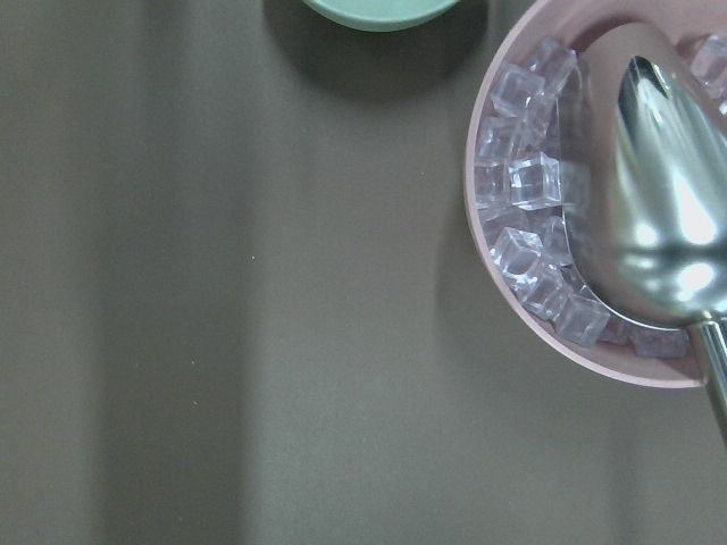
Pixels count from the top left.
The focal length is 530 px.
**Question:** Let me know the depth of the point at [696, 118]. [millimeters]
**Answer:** 238

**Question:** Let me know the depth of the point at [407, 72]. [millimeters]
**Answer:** 319

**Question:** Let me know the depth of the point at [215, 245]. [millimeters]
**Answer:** 320

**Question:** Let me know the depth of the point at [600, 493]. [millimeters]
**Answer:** 339

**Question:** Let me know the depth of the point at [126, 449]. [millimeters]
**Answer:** 324

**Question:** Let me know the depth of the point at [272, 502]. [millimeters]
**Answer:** 330

